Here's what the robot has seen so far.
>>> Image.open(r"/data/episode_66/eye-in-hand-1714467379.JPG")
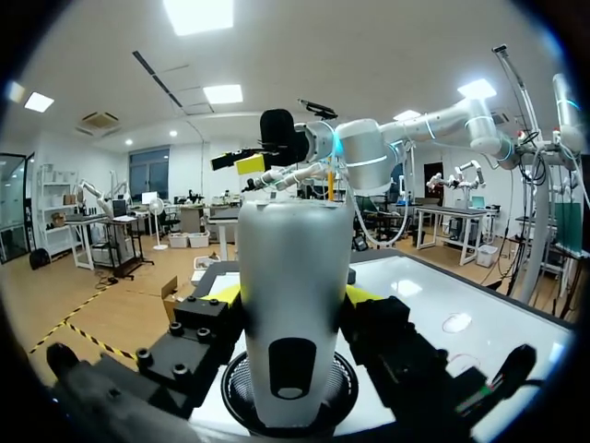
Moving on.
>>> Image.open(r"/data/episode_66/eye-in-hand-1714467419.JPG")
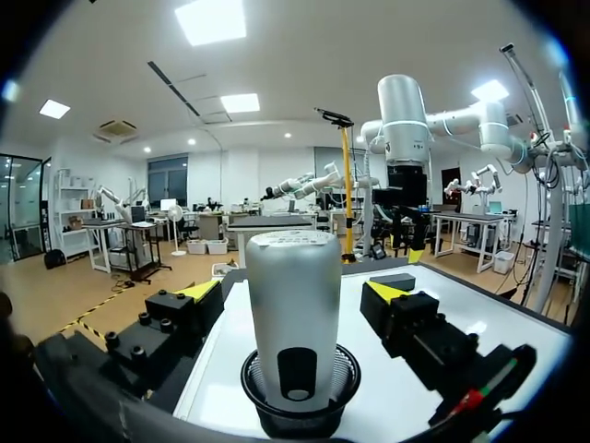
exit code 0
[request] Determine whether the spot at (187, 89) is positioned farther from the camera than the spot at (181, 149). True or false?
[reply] False.
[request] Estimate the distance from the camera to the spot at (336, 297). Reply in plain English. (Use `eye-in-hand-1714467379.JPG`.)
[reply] The camera is 0.09 metres from the spot at (336, 297).
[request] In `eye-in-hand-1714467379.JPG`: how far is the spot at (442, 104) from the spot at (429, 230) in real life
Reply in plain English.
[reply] Roughly 3.30 metres.
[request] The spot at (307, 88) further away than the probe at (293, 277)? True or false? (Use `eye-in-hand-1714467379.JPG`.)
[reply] True.
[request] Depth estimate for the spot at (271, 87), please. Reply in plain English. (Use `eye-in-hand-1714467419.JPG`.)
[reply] 2.35 metres, roughly.
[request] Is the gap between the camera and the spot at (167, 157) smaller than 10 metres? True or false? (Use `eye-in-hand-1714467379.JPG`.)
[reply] True.
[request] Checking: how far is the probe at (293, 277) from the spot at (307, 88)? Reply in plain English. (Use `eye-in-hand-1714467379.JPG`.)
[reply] Approximately 3.24 metres.
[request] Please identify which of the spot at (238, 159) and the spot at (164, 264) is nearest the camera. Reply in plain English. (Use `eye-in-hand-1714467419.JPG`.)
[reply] Looks like the spot at (164, 264).
